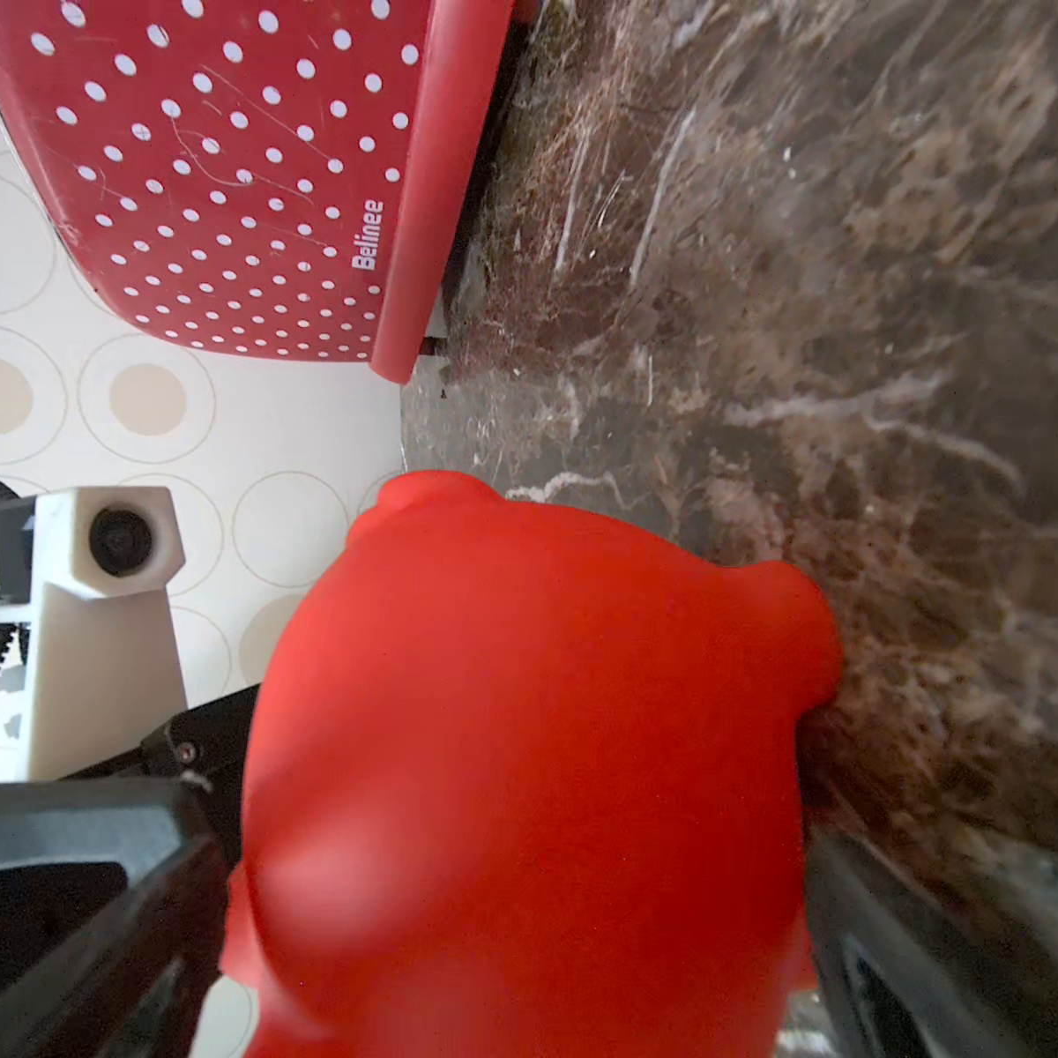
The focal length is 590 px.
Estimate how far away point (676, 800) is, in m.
0.09
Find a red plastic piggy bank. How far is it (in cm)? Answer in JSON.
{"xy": [515, 879], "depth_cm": 8.1}
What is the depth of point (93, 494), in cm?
17.9
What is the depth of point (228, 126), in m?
0.23
